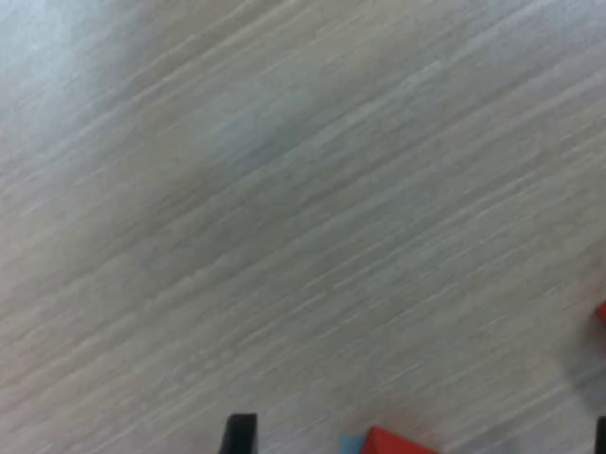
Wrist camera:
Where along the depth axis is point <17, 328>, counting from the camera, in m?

Approximately 0.180 metres

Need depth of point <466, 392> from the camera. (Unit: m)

Approximately 0.179 metres

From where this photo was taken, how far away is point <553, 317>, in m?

Approximately 0.176 metres

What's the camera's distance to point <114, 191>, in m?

Approximately 0.174 metres

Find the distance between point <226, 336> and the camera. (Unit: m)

Approximately 0.179 metres

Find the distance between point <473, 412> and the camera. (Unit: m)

Approximately 0.180 metres

